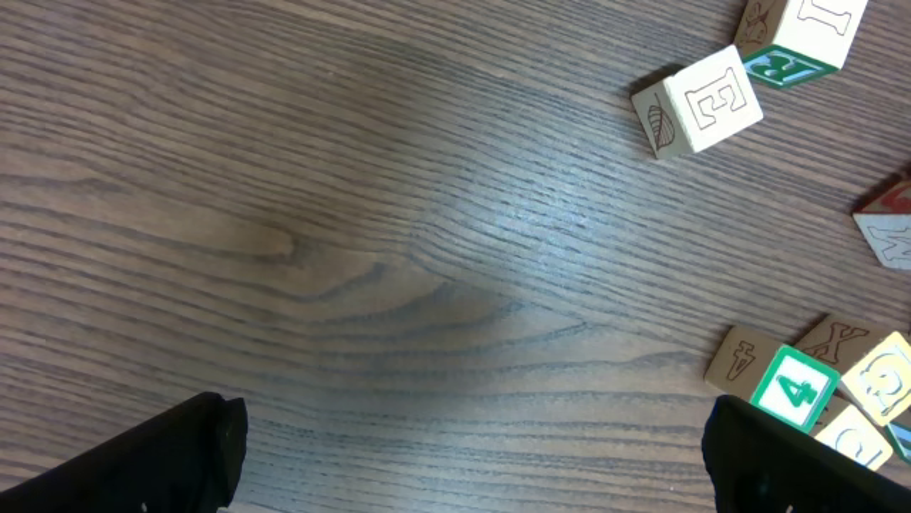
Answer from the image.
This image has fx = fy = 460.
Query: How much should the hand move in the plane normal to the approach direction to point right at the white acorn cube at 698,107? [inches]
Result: Move 3.6 inches right and 1.8 inches up.
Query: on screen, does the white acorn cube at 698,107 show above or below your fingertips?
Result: The white acorn cube at 698,107 appears above the fingertips in the photo.
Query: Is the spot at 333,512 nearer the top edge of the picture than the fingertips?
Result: No.
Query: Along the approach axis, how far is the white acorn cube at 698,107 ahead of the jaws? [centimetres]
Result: 10.9 centimetres along the approach axis.
